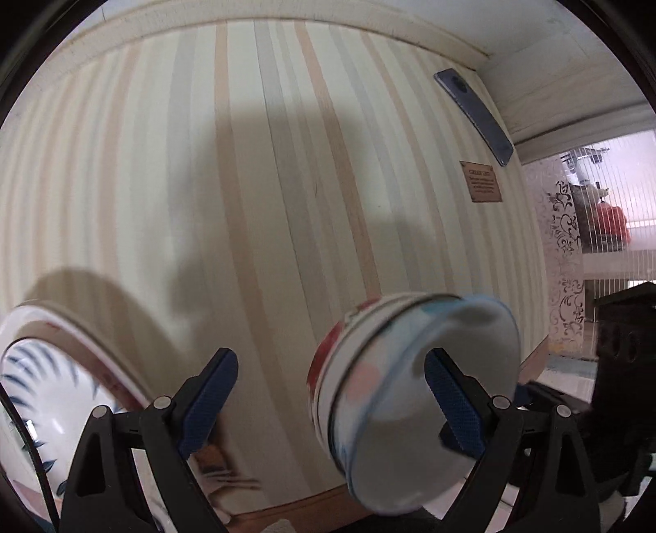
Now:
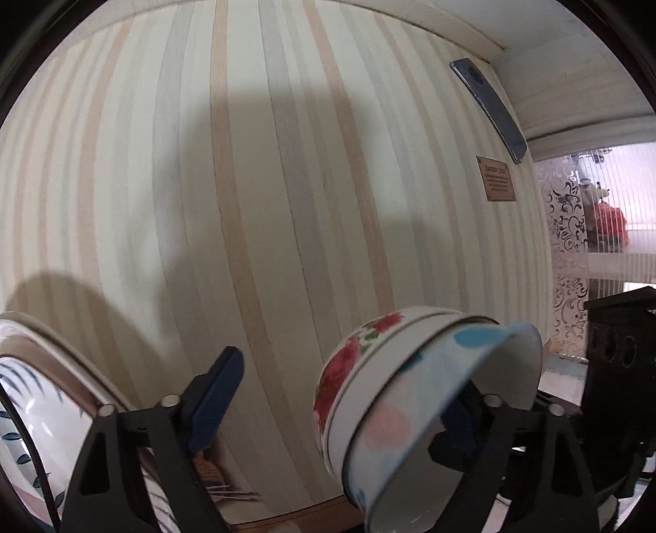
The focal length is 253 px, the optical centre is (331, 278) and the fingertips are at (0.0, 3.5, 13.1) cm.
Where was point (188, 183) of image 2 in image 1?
[198, 193]
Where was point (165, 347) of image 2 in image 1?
[177, 334]
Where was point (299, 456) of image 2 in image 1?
[298, 444]
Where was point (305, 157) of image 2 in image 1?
[298, 169]
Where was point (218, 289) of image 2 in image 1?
[225, 283]
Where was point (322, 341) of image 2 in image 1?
[316, 330]
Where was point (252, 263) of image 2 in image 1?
[254, 261]
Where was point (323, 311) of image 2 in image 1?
[317, 302]
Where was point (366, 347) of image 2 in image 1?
[348, 324]
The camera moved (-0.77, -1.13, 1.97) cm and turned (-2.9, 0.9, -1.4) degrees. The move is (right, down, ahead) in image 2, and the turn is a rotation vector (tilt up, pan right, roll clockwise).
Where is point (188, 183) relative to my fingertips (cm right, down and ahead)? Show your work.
Same point in image 1: (198, 193)
Lens distortion: too large to triangulate
Depth ≈ 11.3 cm
Right of the camera ≈ -7.7 cm
Down from the camera ≈ -5.1 cm
From the fingertips = (right, down, depth) - fingertips = (-7.7, -5.1, 11.3) - (0.0, 3.5, 13.1) = (-7.7, -8.6, -1.8) cm
Between the fingers? no
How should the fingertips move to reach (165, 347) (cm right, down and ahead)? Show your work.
Same point in image 1: (177, 334)
Lens distortion: too large to triangulate
Depth ≈ 11.1 cm
Right of the camera ≈ -8.9 cm
Down from the camera ≈ 3.7 cm
From the fingertips = (right, down, depth) - fingertips = (-8.9, 3.7, 11.1) - (0.0, 3.5, 13.1) = (-8.9, 0.2, -2.0) cm
Between the fingers? no
